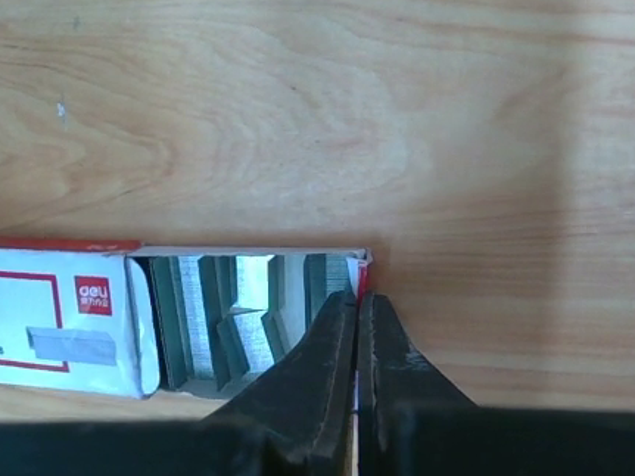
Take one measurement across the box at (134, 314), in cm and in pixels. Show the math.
Real size ≈ 3.9 cm
Edge pixels: (131, 395), (137, 242)
Apparent size = √((137 − 131)² + (395 − 242)²) = 153 px
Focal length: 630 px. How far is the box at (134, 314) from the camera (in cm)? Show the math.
Distance = focal length × real size / apparent size = 630 × 3.9 / 153 = 16.1 cm
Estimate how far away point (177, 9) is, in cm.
14.4
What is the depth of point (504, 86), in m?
0.13
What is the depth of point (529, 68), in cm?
12.9
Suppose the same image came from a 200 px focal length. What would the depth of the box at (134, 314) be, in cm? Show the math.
Distance = focal length × real size / apparent size = 200 × 3.9 / 153 = 5.1 cm
